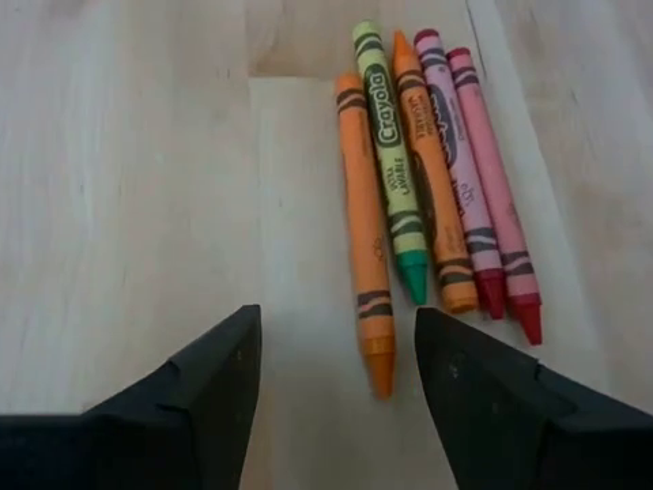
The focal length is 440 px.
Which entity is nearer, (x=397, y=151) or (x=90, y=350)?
(x=90, y=350)

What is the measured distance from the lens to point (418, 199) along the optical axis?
12.8 centimetres

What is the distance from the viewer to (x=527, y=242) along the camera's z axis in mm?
128

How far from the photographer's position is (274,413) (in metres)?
0.10

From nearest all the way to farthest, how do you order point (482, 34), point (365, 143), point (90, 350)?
1. point (90, 350)
2. point (365, 143)
3. point (482, 34)

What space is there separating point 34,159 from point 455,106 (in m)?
0.12

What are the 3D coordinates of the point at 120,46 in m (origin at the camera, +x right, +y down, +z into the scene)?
(-0.064, -0.061, 0.132)

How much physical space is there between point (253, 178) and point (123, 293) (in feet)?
0.15

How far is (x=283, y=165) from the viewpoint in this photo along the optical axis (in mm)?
126

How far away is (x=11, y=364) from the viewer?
0.10 metres

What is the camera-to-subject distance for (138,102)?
12.7 centimetres

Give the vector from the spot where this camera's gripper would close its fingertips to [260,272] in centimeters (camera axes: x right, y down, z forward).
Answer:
(-2.1, -1.3, 0.5)

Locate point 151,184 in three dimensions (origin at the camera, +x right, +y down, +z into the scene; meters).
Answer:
(-0.048, -0.017, 0.119)

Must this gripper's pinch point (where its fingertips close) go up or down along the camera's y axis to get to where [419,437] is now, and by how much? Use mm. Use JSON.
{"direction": "down", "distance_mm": 26}

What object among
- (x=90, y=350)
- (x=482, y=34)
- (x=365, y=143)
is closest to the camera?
(x=90, y=350)

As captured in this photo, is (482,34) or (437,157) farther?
(482,34)

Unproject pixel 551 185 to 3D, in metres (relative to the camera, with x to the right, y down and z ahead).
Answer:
(0.068, -0.018, 0.136)

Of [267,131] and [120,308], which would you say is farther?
[267,131]

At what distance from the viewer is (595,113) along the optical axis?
148 mm

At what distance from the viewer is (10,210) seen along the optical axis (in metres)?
0.11

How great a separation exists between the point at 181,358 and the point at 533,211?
107mm

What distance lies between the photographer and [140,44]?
0.439 ft

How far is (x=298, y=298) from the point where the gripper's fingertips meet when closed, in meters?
0.01

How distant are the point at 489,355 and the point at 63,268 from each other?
0.10 meters

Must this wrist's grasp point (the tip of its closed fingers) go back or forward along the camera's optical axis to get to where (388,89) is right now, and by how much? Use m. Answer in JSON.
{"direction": "forward", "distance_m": 0.024}

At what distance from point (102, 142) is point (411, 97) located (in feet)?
0.30

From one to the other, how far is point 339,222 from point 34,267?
3.14 inches
